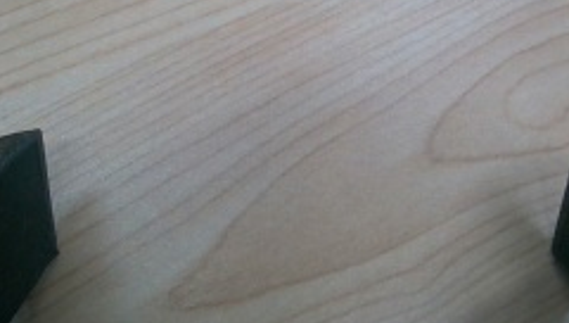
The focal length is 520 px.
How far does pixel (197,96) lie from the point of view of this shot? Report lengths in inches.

Roughly 4 in.

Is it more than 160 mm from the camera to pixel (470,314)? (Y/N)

N.

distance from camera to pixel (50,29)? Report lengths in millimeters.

Roughly 113 mm.

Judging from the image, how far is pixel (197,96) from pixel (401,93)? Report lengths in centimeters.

Roughly 4 cm.

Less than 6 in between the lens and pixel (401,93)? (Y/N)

Y.

